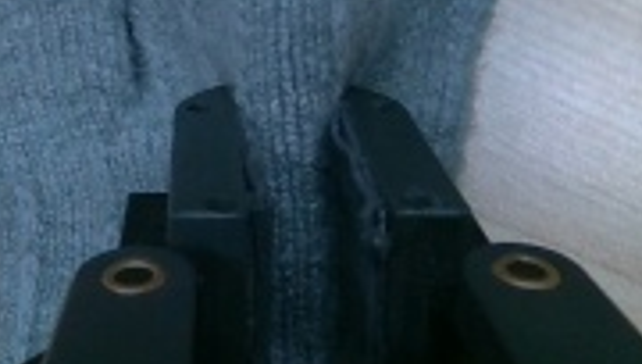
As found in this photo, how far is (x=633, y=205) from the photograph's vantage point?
0.501 feet

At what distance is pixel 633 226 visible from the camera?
15.2 centimetres

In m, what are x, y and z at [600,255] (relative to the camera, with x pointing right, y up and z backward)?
(0.050, -0.013, -0.151)

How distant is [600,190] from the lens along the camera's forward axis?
0.153 meters

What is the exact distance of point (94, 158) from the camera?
0.111 m

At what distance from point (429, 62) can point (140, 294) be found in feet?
0.233

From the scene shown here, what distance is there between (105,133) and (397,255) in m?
0.054

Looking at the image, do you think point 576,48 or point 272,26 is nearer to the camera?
point 272,26

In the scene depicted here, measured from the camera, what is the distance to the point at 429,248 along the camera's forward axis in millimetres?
77

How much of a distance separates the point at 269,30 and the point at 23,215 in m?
0.047

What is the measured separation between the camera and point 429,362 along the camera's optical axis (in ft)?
0.260

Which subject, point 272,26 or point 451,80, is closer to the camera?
point 272,26

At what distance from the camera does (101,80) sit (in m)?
0.112

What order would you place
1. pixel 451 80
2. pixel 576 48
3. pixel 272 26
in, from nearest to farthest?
1. pixel 272 26
2. pixel 451 80
3. pixel 576 48

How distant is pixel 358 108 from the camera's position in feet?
0.321

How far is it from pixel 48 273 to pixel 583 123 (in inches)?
4.04

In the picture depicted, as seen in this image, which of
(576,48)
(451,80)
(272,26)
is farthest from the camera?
(576,48)

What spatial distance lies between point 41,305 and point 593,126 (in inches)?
4.18

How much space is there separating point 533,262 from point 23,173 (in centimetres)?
7.4

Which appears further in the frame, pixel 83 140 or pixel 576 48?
pixel 576 48

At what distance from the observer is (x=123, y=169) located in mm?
110

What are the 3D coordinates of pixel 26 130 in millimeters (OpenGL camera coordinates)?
(-45, 8, -113)

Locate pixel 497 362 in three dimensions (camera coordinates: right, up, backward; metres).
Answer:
(0.013, -0.014, -0.065)
